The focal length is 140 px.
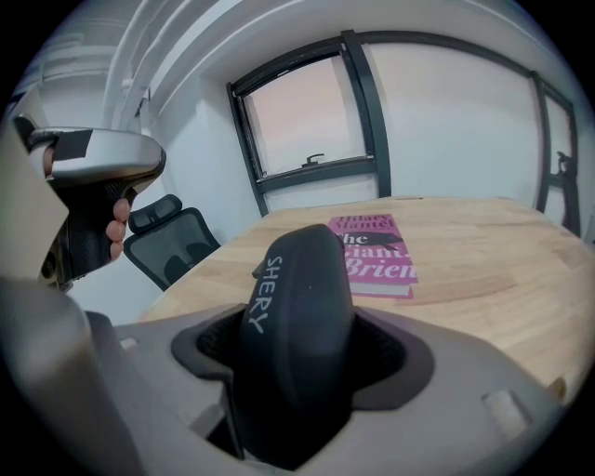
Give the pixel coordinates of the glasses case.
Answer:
(297, 306)

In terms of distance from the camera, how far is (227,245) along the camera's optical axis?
18.47 inches

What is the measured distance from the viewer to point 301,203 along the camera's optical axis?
1067 millimetres

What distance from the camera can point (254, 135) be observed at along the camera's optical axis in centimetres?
92.6

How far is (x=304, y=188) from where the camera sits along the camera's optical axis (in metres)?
1.003

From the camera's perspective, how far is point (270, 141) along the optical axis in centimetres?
93.2

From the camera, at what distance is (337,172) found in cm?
84.6

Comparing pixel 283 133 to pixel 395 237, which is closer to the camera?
pixel 395 237

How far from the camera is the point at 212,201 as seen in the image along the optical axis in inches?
36.79

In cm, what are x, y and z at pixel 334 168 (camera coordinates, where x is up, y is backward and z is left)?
(43.4, -84.0, -22.3)

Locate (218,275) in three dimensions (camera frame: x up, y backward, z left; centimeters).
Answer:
(-9.5, -30.5, 19.7)

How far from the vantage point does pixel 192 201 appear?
40.19 inches

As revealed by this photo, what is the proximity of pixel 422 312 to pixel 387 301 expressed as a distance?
0.047 metres

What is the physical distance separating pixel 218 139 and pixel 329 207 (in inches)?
33.54

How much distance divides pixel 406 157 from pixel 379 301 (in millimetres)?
937

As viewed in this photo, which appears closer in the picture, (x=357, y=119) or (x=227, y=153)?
(x=357, y=119)

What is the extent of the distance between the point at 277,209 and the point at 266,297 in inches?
44.02
